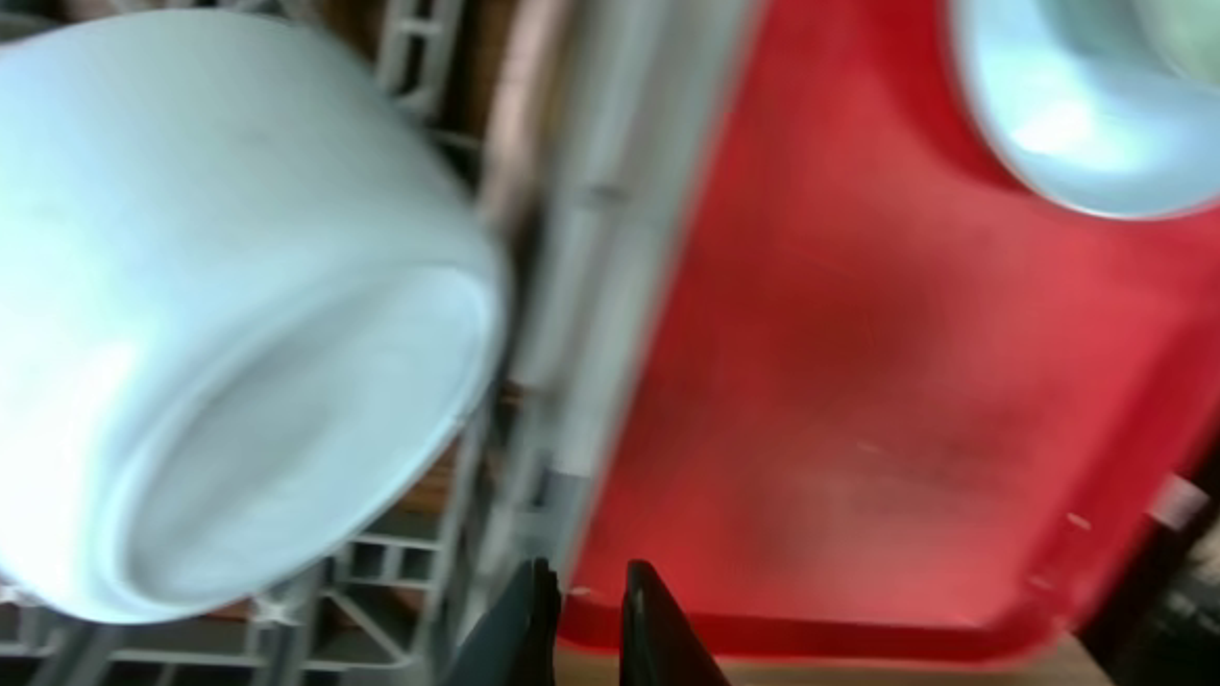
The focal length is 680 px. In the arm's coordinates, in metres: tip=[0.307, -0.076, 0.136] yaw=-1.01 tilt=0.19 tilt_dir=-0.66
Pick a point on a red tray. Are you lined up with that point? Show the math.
Red tray: pixel (949, 361)
Where the gripper would land: (541, 420)
Offset right in the image ≈ 0.179 m
Offset up in the image ≈ -0.039 m (measured parallel to the ground, though from here the point appears above the landing spot)
Image right, in the arm's axes = (cos(yaw), sin(yaw)) = (cos(-1.01), sin(-1.01)) = (0.532, -0.847)
Image up, in the arm's axes = (-sin(yaw), cos(yaw)) = (0.847, 0.532)
Move = offset right · image right + offset up · image up = 0.179 · (0.532, -0.847) + (-0.039) · (0.847, 0.532) = (0.062, -0.172) m
New position = tip + move = (0.307, -0.076) + (0.062, -0.172) = (0.369, -0.248) m
Distance to move = √(0.062² + (-0.172)²) = 0.183 m
Lined up (within 0.02 m)? 0.183 ≥ 0.02, so no
